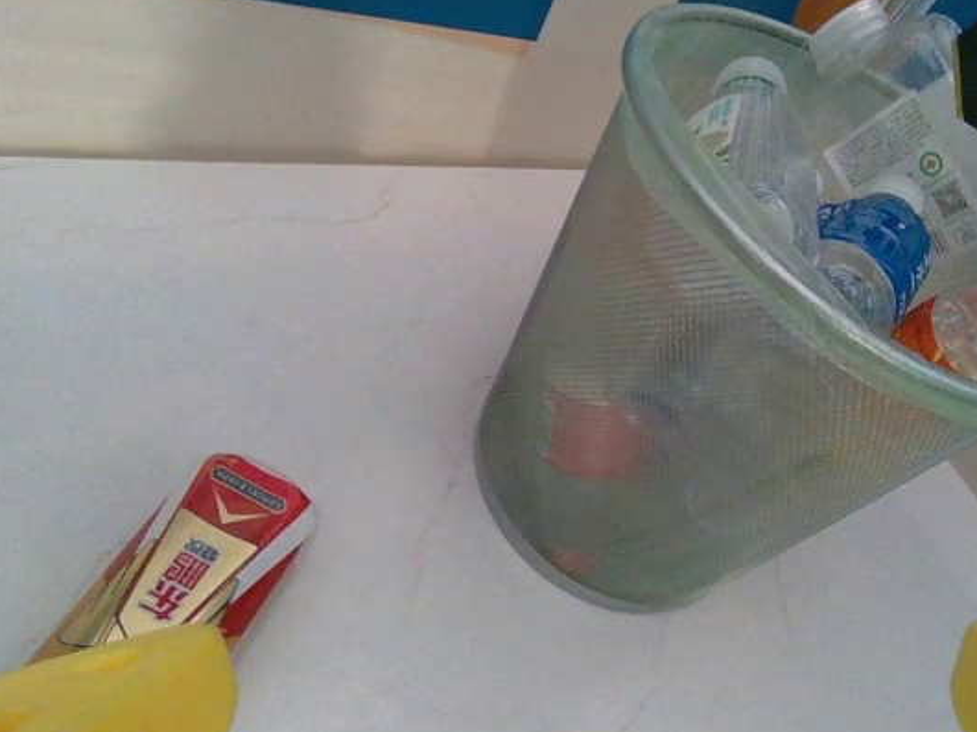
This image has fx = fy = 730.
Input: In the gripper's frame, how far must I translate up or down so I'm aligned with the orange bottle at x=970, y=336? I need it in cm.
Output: down: 4.6
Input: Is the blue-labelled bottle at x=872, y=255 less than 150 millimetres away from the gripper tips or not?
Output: No
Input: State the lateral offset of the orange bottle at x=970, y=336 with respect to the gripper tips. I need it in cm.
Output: right: 17.0
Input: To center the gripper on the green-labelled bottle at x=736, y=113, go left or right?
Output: right
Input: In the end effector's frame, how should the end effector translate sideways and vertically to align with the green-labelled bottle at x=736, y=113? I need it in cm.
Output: right: 6.6, up: 4.3
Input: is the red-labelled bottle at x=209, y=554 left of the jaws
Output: Yes
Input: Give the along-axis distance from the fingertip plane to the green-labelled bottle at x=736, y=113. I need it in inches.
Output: 11.0
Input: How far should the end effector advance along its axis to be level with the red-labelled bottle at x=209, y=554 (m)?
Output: 0.186
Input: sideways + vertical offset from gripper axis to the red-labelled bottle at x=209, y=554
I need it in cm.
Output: left: 16.8, down: 13.2
